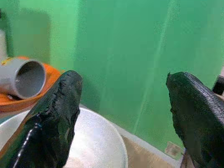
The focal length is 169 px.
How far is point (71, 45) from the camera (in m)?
0.345
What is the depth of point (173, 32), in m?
0.230
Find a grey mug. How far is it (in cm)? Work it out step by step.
Pixel: (20, 77)
Opposite edges: (8, 94), (19, 57)
Apparent span = √((19 - 8)² + (94 - 57)²) = 39 px
True span ≈ 7.6 cm
Depth = focal length · true span / apparent span = 169 · 7.6 / 39 = 32.9 cm
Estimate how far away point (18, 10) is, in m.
0.429
